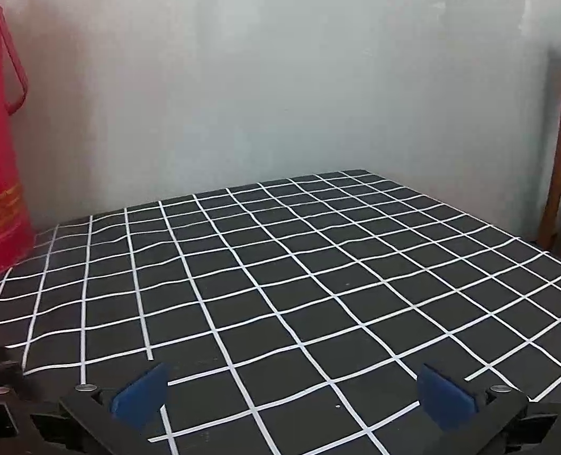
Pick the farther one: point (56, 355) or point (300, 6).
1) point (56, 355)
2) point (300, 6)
2) point (300, 6)
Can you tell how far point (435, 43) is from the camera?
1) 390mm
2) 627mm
2) 627mm
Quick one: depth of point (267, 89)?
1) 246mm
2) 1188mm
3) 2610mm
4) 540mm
4) 540mm
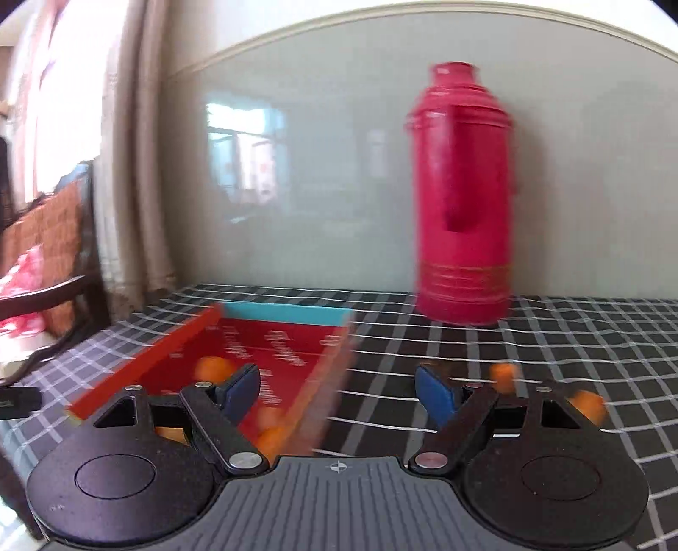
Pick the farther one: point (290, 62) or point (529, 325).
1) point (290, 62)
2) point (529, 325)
1) point (290, 62)
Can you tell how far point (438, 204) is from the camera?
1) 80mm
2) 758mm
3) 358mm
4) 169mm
3) 358mm
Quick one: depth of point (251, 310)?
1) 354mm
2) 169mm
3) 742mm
1) 354mm
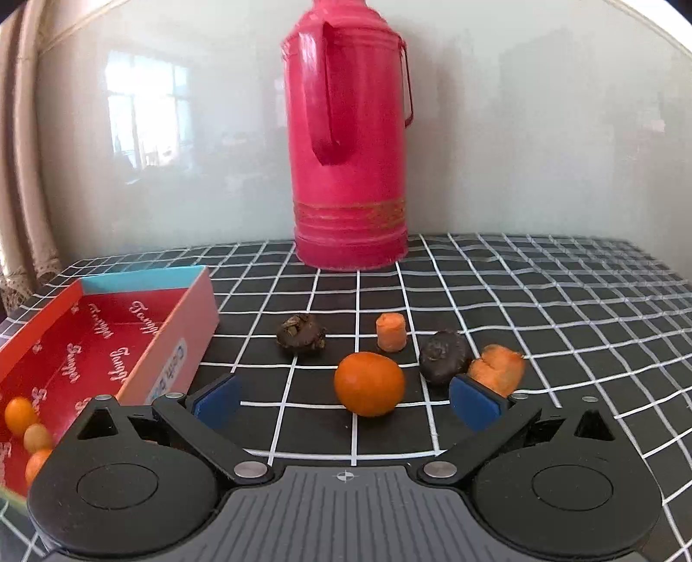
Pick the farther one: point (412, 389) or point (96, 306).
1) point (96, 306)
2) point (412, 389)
1) point (96, 306)
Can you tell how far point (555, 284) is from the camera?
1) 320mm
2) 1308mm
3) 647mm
1) 320mm
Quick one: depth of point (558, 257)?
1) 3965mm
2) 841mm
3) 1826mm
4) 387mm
4) 387mm
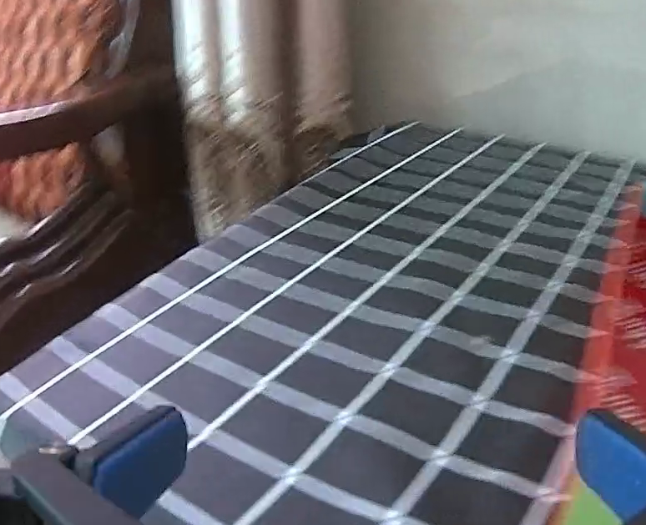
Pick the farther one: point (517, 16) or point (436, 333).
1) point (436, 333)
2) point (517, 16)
2) point (517, 16)
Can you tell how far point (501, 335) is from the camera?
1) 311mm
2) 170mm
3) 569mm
1) 311mm
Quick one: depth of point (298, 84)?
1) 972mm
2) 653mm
2) 653mm
